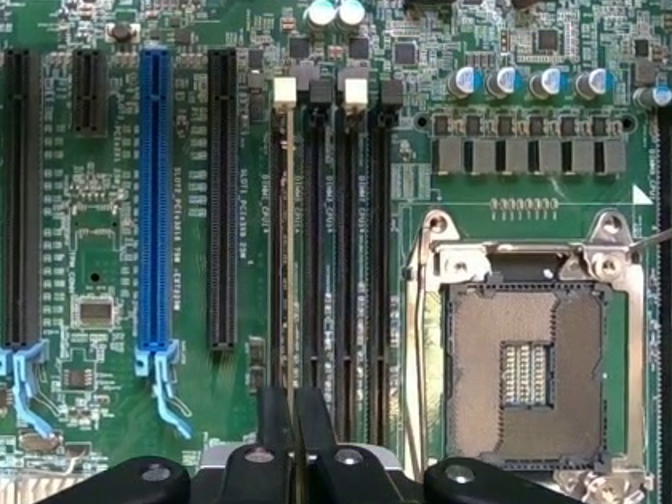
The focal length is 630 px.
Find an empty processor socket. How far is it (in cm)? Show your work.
Pixel: (528, 362)
Edge pixels: (527, 284), (527, 469)
Span in pixels = 469 - 284 = 185 px
Physical span ≈ 5.8 cm
Distance = focal length × physical span / span in pixels = 630 × 5.8 / 185 = 19.8 cm
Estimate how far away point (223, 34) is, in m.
0.200
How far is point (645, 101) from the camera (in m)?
0.198
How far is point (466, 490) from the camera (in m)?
0.100
